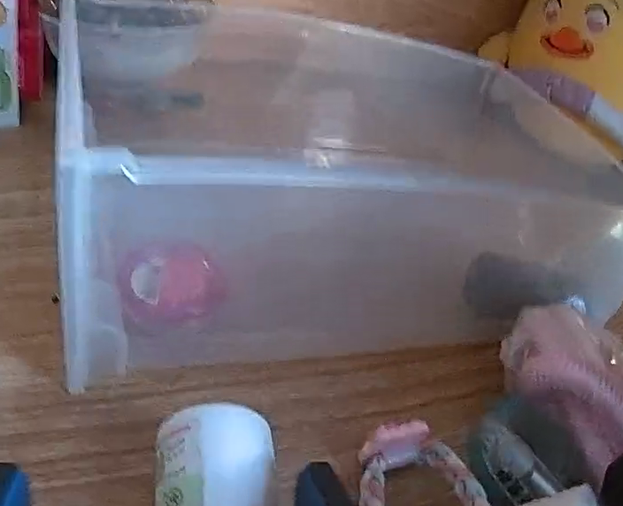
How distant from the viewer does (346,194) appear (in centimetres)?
13.3

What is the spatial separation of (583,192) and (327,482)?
0.758 ft

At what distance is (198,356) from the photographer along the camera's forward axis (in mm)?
159

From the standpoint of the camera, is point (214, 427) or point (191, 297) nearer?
point (214, 427)

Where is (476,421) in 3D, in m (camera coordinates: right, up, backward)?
(0.061, -0.057, -0.183)

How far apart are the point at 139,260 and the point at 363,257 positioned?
0.206ft

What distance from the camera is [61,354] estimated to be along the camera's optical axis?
152 millimetres

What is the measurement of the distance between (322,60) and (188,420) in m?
0.211

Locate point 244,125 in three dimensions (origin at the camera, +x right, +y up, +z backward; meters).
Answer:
(-0.033, 0.068, -0.283)

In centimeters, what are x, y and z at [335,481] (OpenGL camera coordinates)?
(0.6, -4.4, -10.1)

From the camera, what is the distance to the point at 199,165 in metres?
0.114

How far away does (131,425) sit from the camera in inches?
5.56

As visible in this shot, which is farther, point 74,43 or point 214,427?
point 74,43

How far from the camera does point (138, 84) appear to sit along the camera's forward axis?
24.6 cm

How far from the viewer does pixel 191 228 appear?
0.123 metres

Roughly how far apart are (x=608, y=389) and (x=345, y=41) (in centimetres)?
20.7

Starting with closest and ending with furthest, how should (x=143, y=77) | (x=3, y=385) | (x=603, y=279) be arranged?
(x=3, y=385) → (x=603, y=279) → (x=143, y=77)

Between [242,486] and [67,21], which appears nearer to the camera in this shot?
[242,486]

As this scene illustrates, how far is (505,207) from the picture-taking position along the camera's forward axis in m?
0.159

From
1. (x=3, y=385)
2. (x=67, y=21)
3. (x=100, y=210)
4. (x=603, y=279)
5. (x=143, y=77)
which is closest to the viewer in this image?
(x=100, y=210)

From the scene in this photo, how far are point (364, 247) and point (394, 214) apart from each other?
0.013 metres

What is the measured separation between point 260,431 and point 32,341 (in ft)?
0.270

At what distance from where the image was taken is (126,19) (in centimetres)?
22.3
